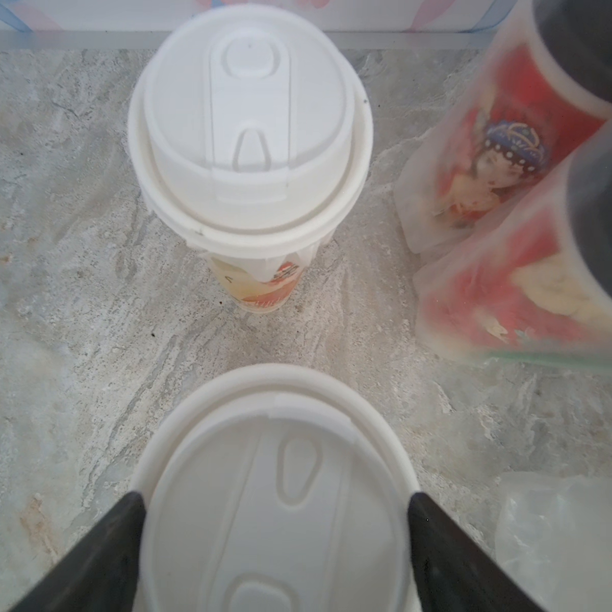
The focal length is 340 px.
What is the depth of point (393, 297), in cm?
29.1
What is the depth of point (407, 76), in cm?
33.6
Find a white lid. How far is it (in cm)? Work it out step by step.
Position in the image: (277, 477)
Edges: (134, 488), (417, 488)
Size in pixels = 417 - 134 = 283 px
Actual size ≈ 7.9 cm
Depth = focal length · actual size / size in pixels = 340 · 7.9 / 283 = 9.5 cm
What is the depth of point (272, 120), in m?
0.11
